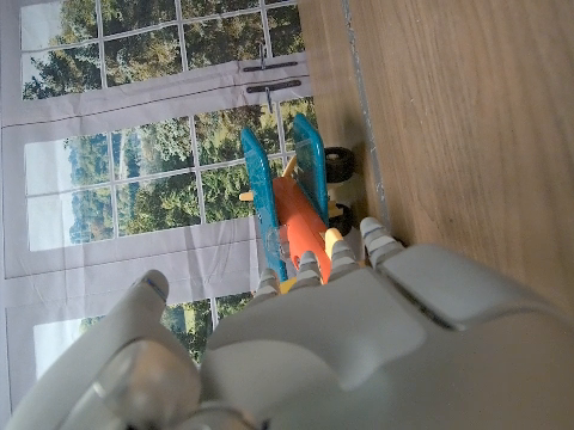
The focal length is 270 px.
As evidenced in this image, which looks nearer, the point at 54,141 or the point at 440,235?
the point at 440,235

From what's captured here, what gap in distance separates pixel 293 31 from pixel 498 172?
608 millimetres

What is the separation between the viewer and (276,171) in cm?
60.2

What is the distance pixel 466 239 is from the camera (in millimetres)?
203

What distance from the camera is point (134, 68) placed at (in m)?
0.604

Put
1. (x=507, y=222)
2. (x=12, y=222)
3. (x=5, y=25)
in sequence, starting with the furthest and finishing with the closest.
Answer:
(x=5, y=25), (x=12, y=222), (x=507, y=222)

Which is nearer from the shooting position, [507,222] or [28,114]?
[507,222]

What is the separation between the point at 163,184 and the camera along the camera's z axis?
576 millimetres

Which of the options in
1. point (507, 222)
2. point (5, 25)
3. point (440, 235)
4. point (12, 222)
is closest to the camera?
point (507, 222)

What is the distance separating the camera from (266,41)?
63.1 cm

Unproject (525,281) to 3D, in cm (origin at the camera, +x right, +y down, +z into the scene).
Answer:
(13.1, 3.4, 16.4)

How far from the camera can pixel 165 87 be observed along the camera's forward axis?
0.601 metres

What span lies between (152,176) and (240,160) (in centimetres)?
20.4

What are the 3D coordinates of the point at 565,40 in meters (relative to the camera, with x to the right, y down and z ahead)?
(0.116, -0.068, 0.129)

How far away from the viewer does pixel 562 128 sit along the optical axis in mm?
135

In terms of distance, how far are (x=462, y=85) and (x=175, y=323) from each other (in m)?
0.576

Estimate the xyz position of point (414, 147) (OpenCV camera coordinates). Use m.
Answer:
(0.110, -0.055, 0.252)

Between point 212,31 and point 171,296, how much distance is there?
22.54 inches

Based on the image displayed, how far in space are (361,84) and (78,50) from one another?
2.264 feet

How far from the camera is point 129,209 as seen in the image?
0.563 metres

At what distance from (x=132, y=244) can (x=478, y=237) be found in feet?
1.954

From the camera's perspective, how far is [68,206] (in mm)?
555

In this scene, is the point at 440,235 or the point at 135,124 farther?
the point at 135,124
